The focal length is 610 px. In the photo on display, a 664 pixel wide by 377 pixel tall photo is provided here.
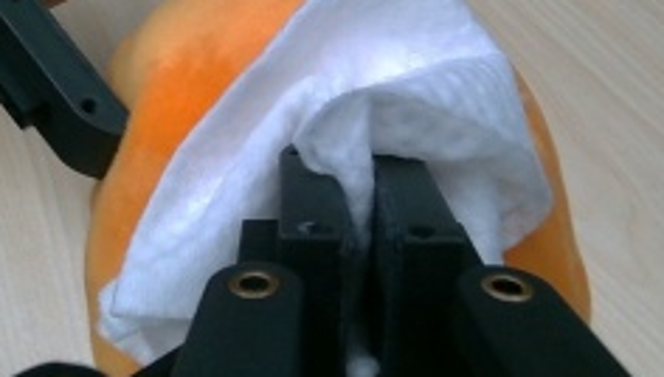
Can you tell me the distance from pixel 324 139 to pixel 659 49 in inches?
10.16

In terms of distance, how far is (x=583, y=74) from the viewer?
0.28 metres

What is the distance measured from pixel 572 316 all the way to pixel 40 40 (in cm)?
11.2

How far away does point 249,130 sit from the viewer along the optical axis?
0.10 m

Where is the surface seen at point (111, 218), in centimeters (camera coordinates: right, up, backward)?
(-4.1, -0.5, -11.1)

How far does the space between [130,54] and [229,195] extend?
49mm

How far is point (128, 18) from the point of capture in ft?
0.96

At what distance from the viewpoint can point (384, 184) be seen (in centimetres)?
8.9

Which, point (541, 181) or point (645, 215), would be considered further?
point (645, 215)

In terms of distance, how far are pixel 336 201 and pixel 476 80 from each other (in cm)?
3.2

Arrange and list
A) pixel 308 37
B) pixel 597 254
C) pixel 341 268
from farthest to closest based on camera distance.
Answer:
pixel 597 254
pixel 308 37
pixel 341 268

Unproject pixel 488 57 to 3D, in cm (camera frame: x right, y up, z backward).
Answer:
(2.6, 2.2, -10.5)

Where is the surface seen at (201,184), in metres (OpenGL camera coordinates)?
(-0.021, 0.001, -0.096)

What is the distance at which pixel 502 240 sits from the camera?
107mm

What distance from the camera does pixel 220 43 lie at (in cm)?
11.0

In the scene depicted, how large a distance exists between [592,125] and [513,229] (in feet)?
0.57

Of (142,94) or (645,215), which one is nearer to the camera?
(142,94)

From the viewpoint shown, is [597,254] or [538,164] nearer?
[538,164]

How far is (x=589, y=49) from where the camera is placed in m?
0.29

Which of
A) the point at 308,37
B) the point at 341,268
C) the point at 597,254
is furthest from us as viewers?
the point at 597,254

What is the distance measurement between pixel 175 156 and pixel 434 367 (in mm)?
48

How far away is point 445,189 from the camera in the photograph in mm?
100

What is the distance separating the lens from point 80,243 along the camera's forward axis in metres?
0.22
